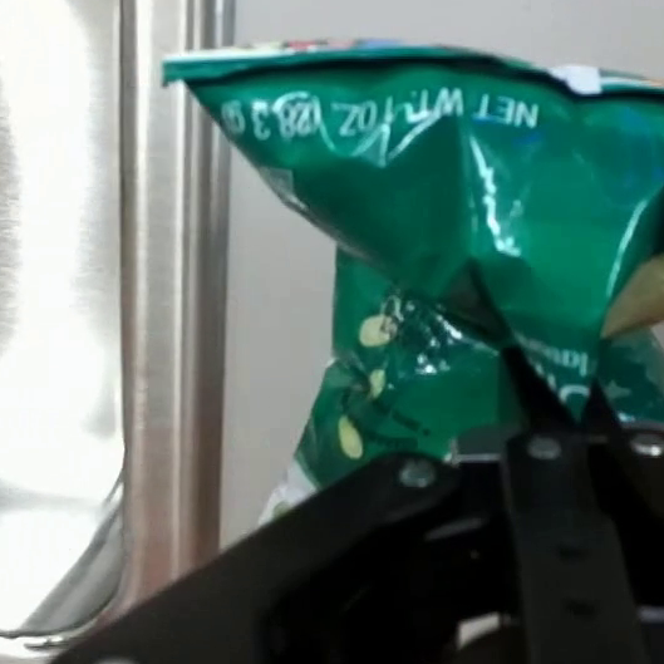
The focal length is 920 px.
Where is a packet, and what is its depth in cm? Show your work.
Position in the image: (562, 202)
Endpoints: (515, 346), (565, 66)
Span in the image = sqrt((565 - 515)^2 + (346 - 66)^2) = 284 px
Actual span ≈ 4.3 cm
Distance = focal length * actual span / span in the image = 920 * 4.3 / 284 = 13.9 cm
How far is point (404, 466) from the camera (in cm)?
12.2
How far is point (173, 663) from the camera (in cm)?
8.6
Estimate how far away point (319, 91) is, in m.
0.14
